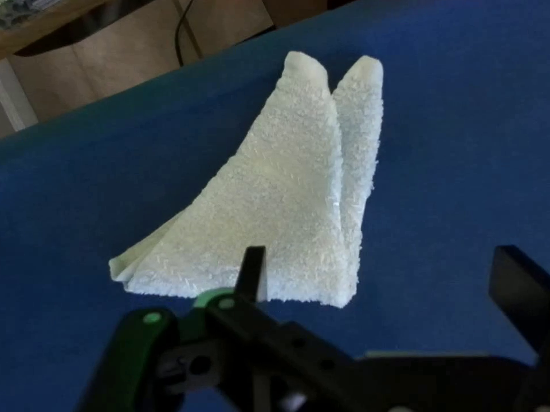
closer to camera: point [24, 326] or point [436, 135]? point [436, 135]
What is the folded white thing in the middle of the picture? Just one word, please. Towel
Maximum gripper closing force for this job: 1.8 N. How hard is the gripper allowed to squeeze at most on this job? At most 1.8 N
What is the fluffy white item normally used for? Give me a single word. Drying
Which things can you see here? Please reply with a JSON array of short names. ["white towel", "blue surface", "black gripper", "tiled floor", "dark cable"]
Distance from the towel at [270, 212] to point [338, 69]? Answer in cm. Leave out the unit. 9.7
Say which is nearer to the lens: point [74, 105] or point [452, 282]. point [452, 282]
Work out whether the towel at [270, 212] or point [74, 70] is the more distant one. point [74, 70]
